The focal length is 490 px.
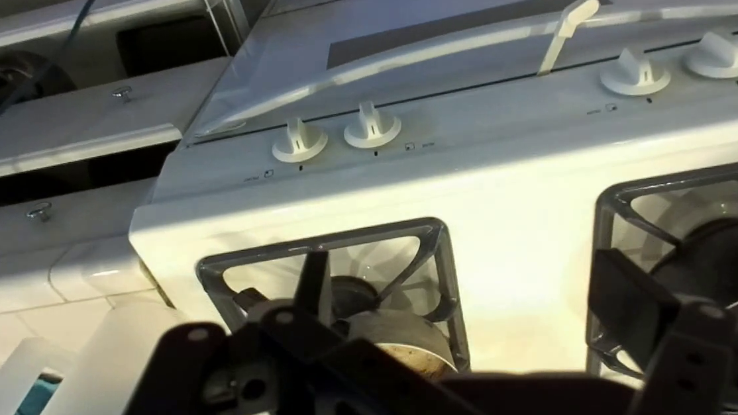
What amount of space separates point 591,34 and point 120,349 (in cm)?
59.0

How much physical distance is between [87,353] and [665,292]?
1.686 feet

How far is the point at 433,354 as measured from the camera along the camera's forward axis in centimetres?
46.2

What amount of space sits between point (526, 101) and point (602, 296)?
35.1cm

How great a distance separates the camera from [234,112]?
22.13 inches

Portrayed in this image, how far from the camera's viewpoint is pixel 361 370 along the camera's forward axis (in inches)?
3.51

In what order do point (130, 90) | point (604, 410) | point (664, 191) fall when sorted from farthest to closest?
1. point (130, 90)
2. point (664, 191)
3. point (604, 410)

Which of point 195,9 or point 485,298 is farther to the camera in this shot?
point 195,9

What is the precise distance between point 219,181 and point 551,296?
1.258 ft

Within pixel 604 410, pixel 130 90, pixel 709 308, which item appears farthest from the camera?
pixel 130 90

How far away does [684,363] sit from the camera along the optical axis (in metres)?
0.09

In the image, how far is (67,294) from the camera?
0.52 metres

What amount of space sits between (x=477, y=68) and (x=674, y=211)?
242 millimetres

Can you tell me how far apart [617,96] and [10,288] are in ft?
2.10

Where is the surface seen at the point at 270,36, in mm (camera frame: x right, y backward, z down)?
(-175, -865, -305)

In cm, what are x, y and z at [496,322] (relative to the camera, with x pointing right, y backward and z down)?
(15.1, -57.6, 13.7)

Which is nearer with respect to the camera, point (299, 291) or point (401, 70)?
point (299, 291)

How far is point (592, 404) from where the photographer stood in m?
0.09

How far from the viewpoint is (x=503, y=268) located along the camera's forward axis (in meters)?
0.52

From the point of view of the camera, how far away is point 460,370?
615 millimetres

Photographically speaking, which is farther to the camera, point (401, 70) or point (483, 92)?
point (401, 70)

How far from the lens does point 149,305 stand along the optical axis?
0.53m

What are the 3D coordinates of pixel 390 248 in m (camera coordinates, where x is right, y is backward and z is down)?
(0.023, -0.527, 0.045)
